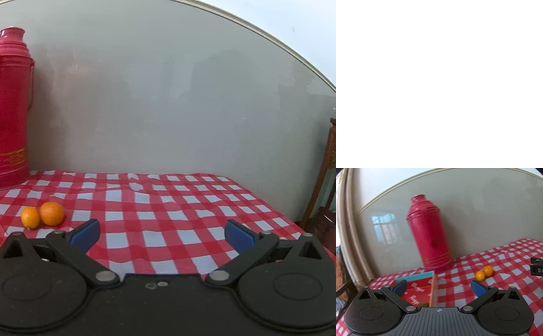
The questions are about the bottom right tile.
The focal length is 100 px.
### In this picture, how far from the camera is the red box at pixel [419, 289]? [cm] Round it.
34 cm.

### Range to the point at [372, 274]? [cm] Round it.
60 cm.

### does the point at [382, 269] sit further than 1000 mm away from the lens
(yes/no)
No.

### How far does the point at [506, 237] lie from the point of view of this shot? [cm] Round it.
49 cm.

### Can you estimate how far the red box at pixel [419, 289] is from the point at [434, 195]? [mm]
481 mm.

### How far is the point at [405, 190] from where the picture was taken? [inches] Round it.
18 in.

